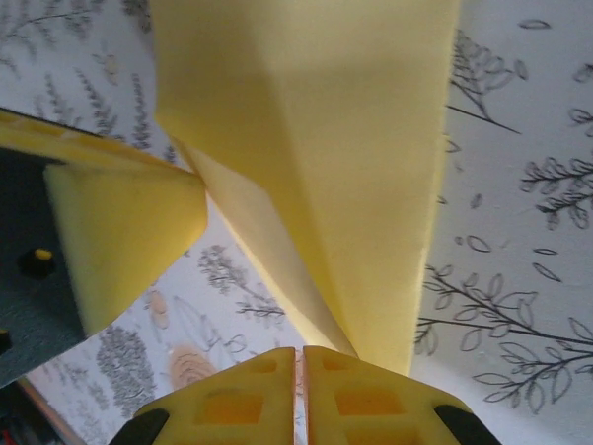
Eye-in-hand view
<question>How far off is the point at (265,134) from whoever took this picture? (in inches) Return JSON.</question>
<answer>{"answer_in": 4.4}</answer>
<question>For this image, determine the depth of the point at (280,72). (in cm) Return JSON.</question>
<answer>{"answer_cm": 10.4}</answer>
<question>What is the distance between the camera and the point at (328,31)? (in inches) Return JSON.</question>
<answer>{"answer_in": 3.7}</answer>
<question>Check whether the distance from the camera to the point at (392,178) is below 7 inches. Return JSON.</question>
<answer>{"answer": true}</answer>
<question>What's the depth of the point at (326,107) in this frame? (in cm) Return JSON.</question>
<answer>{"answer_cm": 9.9}</answer>
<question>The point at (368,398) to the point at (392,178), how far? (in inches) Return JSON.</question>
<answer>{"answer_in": 2.0}</answer>
